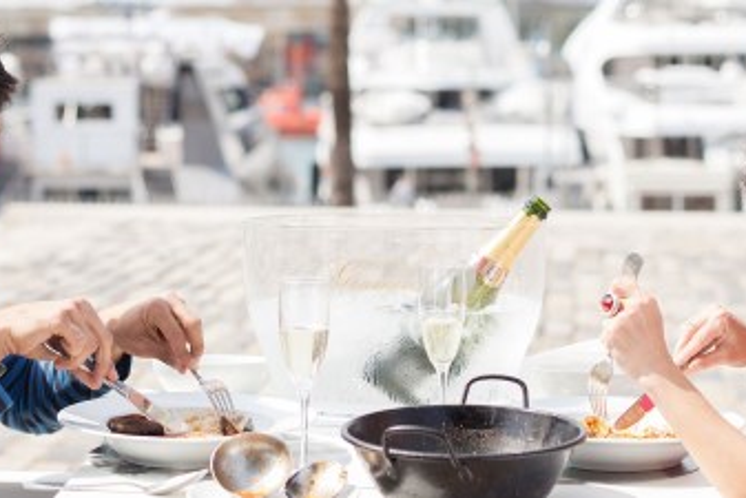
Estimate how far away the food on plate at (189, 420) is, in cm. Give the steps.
Edge pixels: (106, 422), (251, 422)
Real span ~ 19.2 cm
Span in the image = 251 - 106 = 145 px
Focal length ~ 1930 px
Depth = focal length * real span / span in the image = 1930 * 19.2 / 145 = 255.6 cm
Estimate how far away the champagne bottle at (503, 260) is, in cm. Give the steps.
Edge pixels: (540, 196), (469, 309)
Real span ~ 18.1 cm
Span in the image = sqrt((540 - 469)**2 + (309 - 196)**2) = 133 px
Depth = focal length * real span / span in the image = 1930 * 18.1 / 133 = 262.7 cm
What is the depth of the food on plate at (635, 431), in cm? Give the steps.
Edge pixels: (584, 427), (673, 433)
Real span ~ 11.4 cm
Span in the image = sqrt((673 - 584)**2 + (433 - 427)**2) = 89 px
Depth = focal length * real span / span in the image = 1930 * 11.4 / 89 = 247.2 cm
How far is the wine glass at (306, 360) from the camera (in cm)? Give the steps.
Edge pixels: (304, 277), (304, 466)
Real span ~ 22.5 cm
Span in the image = 466 - 277 = 189 px
Depth = focal length * real span / span in the image = 1930 * 22.5 / 189 = 229.8 cm
